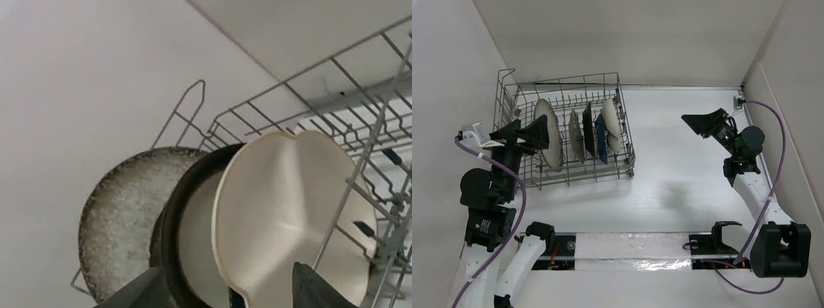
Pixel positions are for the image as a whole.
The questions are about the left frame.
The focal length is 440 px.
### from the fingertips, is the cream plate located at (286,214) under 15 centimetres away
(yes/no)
No

